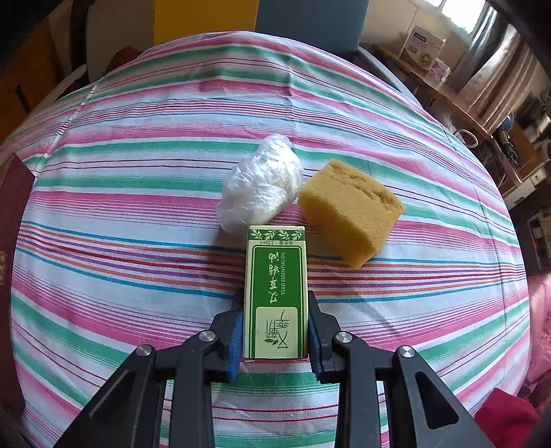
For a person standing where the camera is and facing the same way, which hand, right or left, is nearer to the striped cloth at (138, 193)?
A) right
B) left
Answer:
B) left
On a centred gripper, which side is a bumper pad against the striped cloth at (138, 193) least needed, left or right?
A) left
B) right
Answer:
B) right
